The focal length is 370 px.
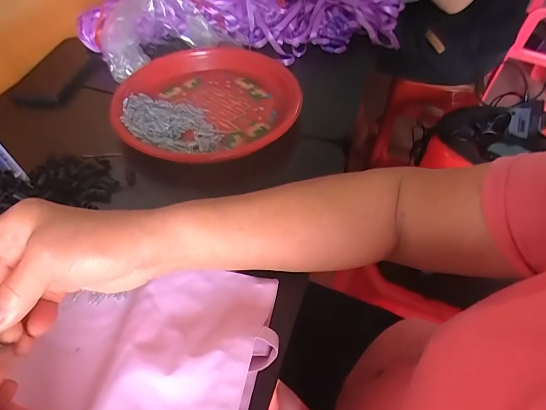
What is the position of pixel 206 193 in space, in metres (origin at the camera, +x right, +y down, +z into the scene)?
(-0.082, -0.015, 0.454)

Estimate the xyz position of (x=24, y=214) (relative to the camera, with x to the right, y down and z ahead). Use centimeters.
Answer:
(-16.0, 0.6, 23.7)

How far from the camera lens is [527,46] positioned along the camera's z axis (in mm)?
1452

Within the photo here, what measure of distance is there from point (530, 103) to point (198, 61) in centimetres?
77.2

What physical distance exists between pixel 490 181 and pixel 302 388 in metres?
0.414

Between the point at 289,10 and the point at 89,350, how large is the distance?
553mm

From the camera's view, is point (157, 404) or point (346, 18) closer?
point (157, 404)

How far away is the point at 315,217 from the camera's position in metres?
0.299

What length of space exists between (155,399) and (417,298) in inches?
19.82

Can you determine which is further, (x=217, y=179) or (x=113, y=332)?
(x=217, y=179)

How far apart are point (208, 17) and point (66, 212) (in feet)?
1.490

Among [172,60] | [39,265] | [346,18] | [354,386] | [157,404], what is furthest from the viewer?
[346,18]

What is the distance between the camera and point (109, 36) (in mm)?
511

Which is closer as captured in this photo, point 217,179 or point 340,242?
point 340,242

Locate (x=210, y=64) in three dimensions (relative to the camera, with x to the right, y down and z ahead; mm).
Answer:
(-92, -205, 540)

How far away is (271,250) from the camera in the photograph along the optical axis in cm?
29.3

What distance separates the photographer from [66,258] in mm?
227

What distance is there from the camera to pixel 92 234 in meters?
0.239

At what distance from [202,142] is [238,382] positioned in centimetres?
28.0

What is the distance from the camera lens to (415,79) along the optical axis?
3.541ft

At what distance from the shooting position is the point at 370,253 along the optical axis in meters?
0.317

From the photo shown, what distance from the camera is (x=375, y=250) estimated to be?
12.47 inches

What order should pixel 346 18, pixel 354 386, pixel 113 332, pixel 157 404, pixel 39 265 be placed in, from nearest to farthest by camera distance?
pixel 39 265 → pixel 157 404 → pixel 113 332 → pixel 354 386 → pixel 346 18
